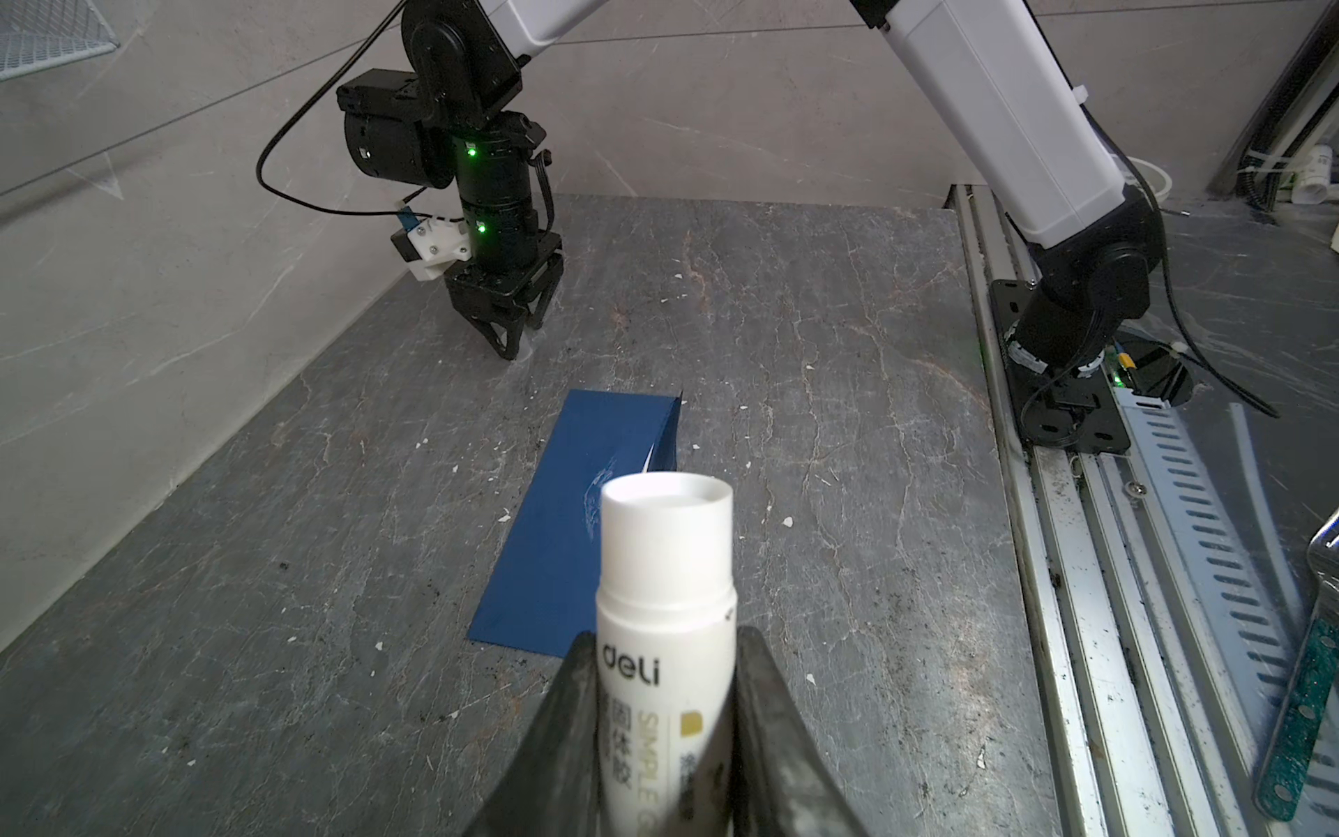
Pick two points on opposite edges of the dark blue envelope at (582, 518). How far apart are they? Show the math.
Real span: about 21.9 cm
Endpoints: (525, 651), (636, 394)
Apparent span = sqrt((636 - 525)^2 + (651 - 394)^2) = 280 px
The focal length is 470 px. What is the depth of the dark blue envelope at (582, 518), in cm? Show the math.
Depth = focal length * real span / apparent span = 470 * 21.9 / 280 = 36.8 cm
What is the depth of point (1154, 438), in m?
0.361
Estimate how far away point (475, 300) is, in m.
0.412
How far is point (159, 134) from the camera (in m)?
0.425
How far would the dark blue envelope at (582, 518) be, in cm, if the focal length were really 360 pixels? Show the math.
Depth = focal length * real span / apparent span = 360 * 21.9 / 280 = 28.2 cm
